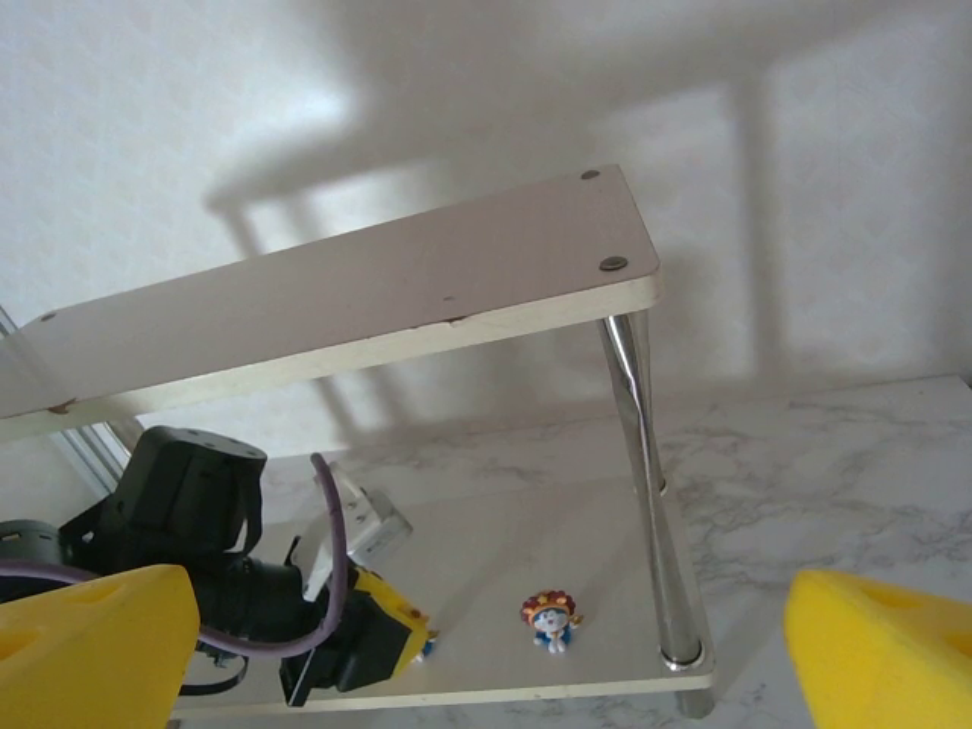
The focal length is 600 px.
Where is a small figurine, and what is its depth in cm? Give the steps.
Location: (549, 611)
Endpoints: (536, 630), (574, 609)
Apparent size = √((574 − 536)² + (630 − 609)²) = 43 px
True size ≈ 3.1 cm
Depth = focal length × true size ÷ apparent size = 600 × 3.1 ÷ 43 = 43.3 cm
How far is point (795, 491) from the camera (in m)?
0.57
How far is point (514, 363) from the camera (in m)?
0.72
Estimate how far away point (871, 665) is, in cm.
7.4
